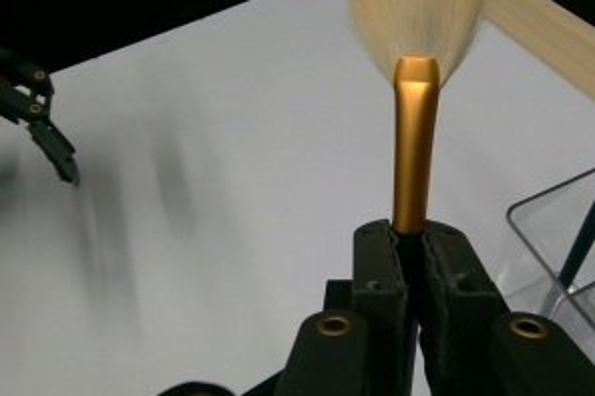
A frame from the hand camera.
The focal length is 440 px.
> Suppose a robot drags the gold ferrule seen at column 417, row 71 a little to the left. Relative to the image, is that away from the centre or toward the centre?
Toward the centre.
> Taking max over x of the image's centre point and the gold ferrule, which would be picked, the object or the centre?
The object.
